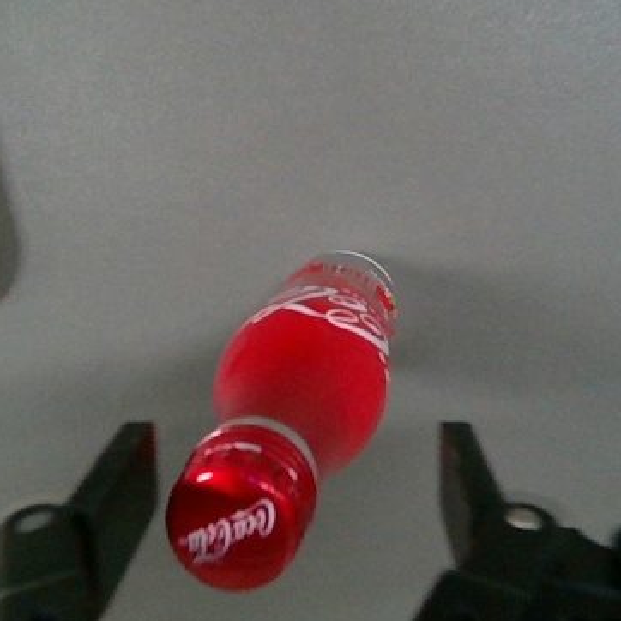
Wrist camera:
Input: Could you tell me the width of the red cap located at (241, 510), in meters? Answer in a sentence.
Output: To grasp the red cap located at (241, 510), the gripper must open about 0.025 meters.
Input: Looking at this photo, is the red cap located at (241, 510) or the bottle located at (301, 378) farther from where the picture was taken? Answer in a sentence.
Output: Given the red cap located at (241, 510) and the bottle located at (301, 378), the farther one from the lens is the bottle.
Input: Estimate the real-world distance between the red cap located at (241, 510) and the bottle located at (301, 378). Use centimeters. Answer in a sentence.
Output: distance from the red cap located at (241, 510) to the bottle located at (301, 378) is roughly 5.4 centimeters
